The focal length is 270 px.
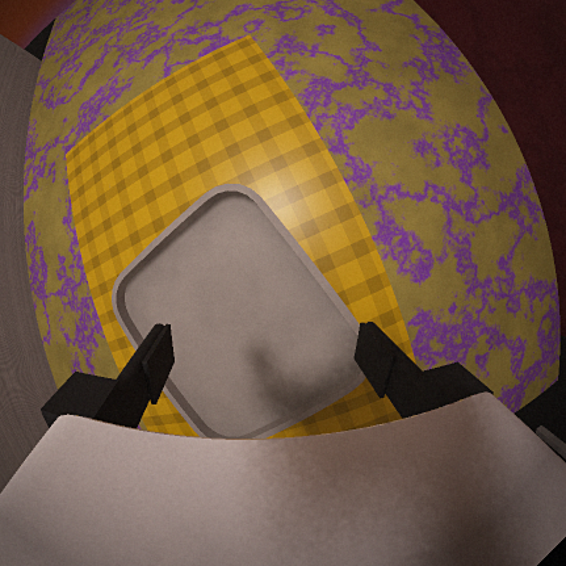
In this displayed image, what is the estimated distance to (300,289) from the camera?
238 millimetres

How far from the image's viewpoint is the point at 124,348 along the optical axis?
26.9cm

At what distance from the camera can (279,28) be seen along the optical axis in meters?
0.221

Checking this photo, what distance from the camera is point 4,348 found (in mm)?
308

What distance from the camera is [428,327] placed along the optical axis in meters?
0.231

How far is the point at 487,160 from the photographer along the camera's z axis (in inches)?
8.23

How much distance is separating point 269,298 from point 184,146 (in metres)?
0.185

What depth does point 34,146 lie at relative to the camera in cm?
27.7

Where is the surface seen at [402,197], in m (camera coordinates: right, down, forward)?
(0.115, -0.077, 0.225)

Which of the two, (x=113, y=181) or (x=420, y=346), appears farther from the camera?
(x=113, y=181)

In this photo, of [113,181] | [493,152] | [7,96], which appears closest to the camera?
[493,152]

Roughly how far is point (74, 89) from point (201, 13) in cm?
25.7

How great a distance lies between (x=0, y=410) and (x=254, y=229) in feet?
1.934

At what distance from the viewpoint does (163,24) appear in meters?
0.235

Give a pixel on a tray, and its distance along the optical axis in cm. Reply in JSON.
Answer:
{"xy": [239, 318], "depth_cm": 24.6}

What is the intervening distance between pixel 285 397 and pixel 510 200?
0.318 m

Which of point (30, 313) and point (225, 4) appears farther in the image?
point (30, 313)

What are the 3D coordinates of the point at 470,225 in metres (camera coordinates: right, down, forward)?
(0.192, -0.050, 0.218)
